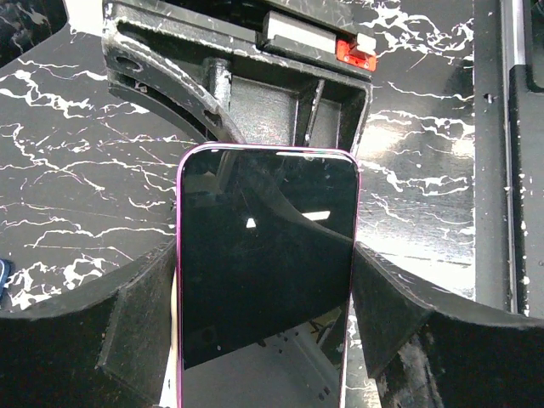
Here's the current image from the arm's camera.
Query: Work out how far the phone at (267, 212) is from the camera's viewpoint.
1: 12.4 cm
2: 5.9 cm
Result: 1
